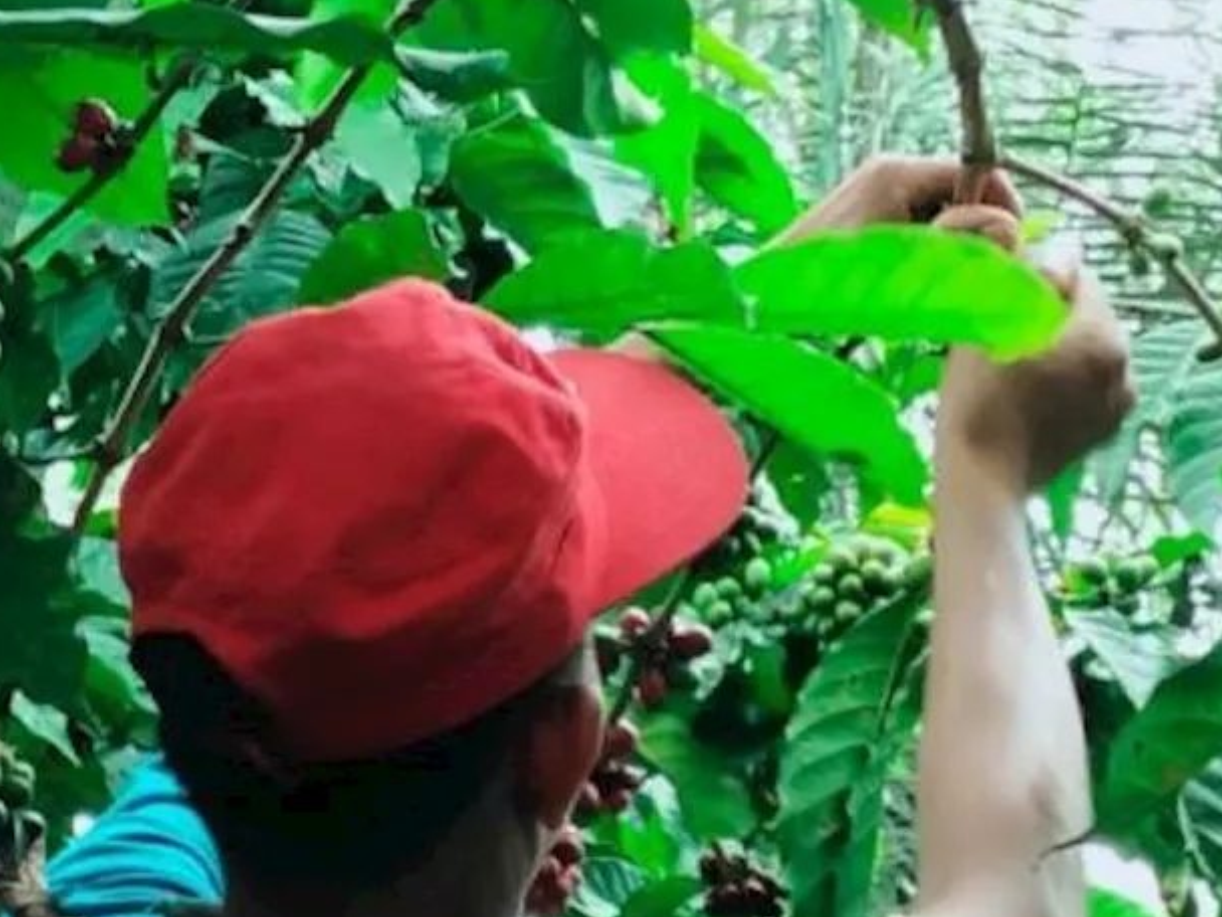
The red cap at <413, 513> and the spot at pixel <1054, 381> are 0.30 m apart.
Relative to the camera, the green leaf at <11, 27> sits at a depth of 1.42 m.
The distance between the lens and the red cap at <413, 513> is 1.65 m.
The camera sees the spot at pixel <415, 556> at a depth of 1.64 m.
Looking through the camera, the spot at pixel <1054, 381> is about 1.76 m away.
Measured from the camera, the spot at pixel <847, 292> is 1.71 m away.
